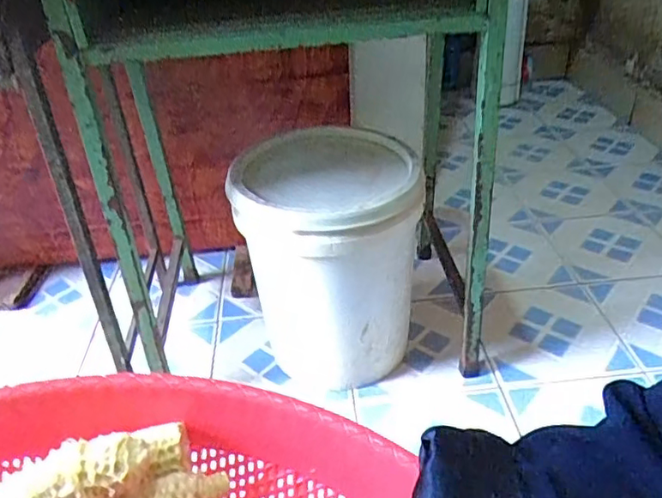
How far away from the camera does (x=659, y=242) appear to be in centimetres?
124.5

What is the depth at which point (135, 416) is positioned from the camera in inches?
14.73

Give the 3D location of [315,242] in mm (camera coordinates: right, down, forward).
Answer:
(-20, -9, 796)

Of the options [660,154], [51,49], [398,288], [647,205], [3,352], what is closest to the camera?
[51,49]

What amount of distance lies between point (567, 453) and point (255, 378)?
79.3cm

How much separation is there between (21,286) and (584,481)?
48.30 inches

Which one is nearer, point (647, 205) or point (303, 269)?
point (303, 269)

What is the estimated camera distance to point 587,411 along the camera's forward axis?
0.926 m

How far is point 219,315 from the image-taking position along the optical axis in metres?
1.165

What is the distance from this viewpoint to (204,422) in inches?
14.67

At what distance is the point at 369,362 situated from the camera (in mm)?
961

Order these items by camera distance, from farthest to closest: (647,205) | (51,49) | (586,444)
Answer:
(647,205) → (51,49) → (586,444)

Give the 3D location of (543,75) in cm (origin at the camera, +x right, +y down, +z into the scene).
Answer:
(67.9, -55.6, 186.7)

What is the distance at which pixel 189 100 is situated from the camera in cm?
112.2

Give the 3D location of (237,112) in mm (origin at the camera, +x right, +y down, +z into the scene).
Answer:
(-178, -260, 1117)

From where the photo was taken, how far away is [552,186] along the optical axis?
1450 millimetres

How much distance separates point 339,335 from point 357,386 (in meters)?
0.121

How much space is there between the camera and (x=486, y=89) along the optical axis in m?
0.746

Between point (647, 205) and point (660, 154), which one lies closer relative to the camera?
point (647, 205)

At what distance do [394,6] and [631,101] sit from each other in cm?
133.0

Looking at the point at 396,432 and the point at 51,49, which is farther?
the point at 396,432

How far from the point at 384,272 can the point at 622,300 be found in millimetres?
536

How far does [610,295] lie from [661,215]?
34.9 cm
